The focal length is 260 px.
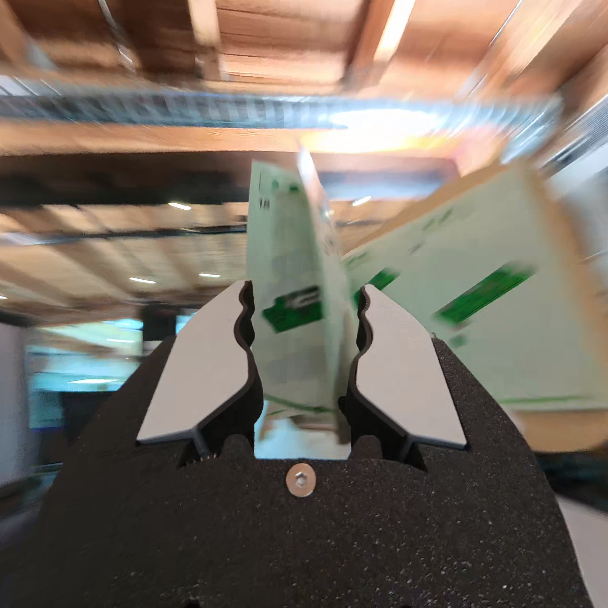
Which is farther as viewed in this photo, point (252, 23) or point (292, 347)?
point (252, 23)

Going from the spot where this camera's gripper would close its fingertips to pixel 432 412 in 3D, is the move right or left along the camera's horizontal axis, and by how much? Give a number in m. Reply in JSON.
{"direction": "right", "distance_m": 0.033}

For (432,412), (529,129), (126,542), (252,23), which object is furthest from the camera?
(529,129)

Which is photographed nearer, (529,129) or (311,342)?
(311,342)

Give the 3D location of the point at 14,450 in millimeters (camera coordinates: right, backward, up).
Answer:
(-484, -426, -245)

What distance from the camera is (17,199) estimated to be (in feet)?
5.789

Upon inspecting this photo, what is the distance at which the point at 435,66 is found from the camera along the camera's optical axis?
236.4 cm

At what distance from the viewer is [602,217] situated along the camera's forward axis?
263.6cm

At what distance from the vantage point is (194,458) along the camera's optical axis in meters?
0.062

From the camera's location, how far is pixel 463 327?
0.658ft

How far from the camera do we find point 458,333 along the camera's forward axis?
0.662 feet

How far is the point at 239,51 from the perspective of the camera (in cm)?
201.1

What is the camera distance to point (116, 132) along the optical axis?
1.904 metres

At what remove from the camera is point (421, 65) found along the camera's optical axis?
7.659 ft

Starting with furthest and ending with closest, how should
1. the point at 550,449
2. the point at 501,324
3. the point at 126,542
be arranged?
the point at 501,324 → the point at 550,449 → the point at 126,542

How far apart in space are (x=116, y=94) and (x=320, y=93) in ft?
4.141

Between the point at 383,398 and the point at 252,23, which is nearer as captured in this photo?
the point at 383,398

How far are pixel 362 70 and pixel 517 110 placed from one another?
131.5cm

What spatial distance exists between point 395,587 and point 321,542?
12 mm

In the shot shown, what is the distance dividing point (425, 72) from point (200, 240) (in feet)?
12.219

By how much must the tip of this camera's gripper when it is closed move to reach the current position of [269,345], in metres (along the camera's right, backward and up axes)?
(-0.025, -0.043, -0.040)

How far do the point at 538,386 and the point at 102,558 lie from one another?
20.9cm

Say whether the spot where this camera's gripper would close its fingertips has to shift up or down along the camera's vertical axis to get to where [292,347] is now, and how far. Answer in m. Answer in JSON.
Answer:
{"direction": "down", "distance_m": 0.042}

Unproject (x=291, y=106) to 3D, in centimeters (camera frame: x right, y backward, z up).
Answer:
(-8.7, -172.2, 133.1)

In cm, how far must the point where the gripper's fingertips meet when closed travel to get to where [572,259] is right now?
17.3

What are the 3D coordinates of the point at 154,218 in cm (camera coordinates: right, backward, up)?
(-214.5, -365.6, 123.2)

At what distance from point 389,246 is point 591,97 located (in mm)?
4135
